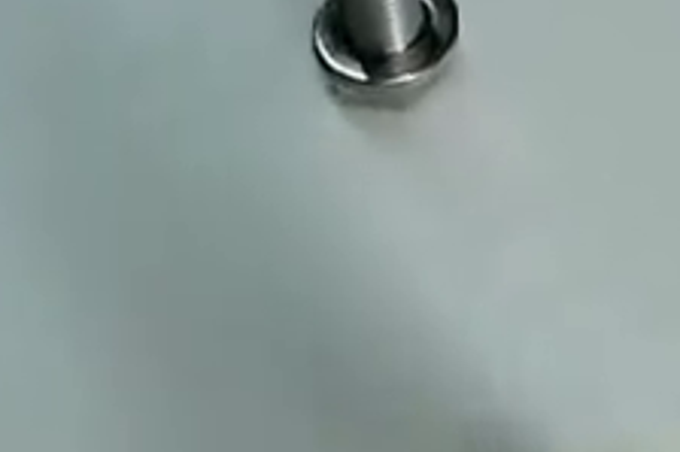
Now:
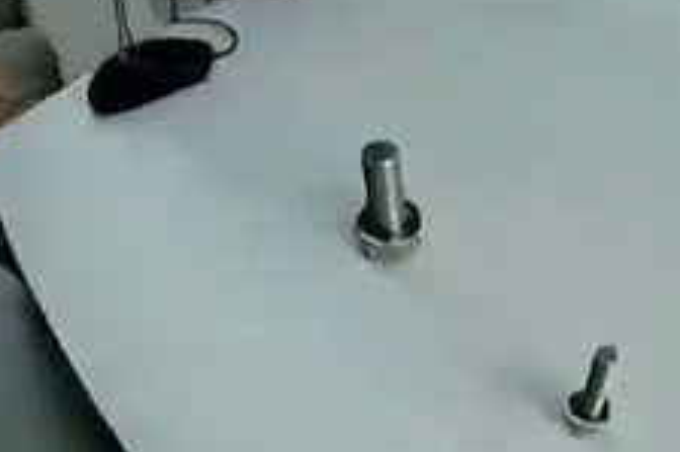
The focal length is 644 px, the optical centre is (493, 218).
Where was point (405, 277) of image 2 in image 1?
[405, 141]
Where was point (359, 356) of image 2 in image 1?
[284, 334]
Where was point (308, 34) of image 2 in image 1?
out of view
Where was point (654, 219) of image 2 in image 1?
out of view
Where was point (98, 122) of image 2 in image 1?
out of view
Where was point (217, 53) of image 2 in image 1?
out of view
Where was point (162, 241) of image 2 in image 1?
[14, 37]
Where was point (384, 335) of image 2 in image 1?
[341, 290]
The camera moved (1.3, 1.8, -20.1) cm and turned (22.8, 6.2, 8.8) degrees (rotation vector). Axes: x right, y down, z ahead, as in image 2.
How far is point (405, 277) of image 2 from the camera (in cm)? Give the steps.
Same point in image 1: (405, 141)
Lens distortion: small
Corrected for the turn = (405, 141) rotated by (-22.8, -6.2, -8.8) degrees = (336, 424)
Shift in y = 424 - 277 = 147 px
Pixels from centre = 424 - 218 = 206 px
Depth = (focal length · move down - pixels from centre · move ahead) / shift = (644 · 1.8 - 206 · (-20.1)) / 147 = (1159.2 - (-4140.6)) / 147 = 5299.8 / 147 = 36.1 cm
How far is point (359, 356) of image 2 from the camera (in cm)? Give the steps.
Same point in image 1: (284, 334)
Lens distortion: too large to triangulate
Estimated depth ≈ 31.7 cm
